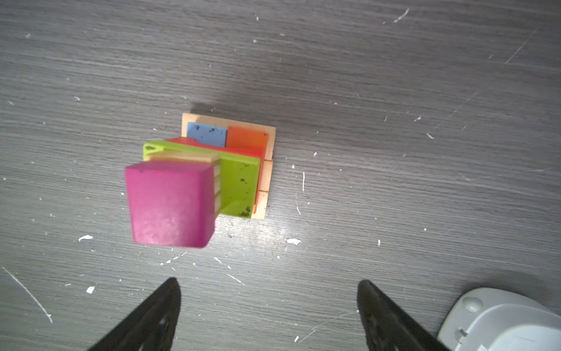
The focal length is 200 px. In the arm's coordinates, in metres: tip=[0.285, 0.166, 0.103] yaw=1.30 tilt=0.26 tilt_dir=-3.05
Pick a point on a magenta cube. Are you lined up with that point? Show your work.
Magenta cube: pixel (169, 200)
Going straight down, the gripper lands at: (277, 210)
Error right in the picture ≈ -0.036 m
Error up in the picture ≈ 0.045 m
Picture right, in the arm's axes = (cos(yaw), sin(yaw)) = (cos(1.30), sin(1.30)) = (0.267, 0.964)
Picture up, in the arm's axes = (-sin(yaw), cos(yaw)) = (-0.964, 0.267)
Move = error right × picture right + error up × picture up = -0.036 × (0.267, 0.964) + 0.045 × (-0.964, 0.267) = (-0.053, -0.023) m
Target = tip + move = (0.285, 0.166) + (-0.053, -0.023) = (0.232, 0.143) m
Distance to move = √((-0.053)² + (-0.023)²) = 0.058 m
Lined up (within 0.02 m)? 0.058 ≥ 0.02, so no
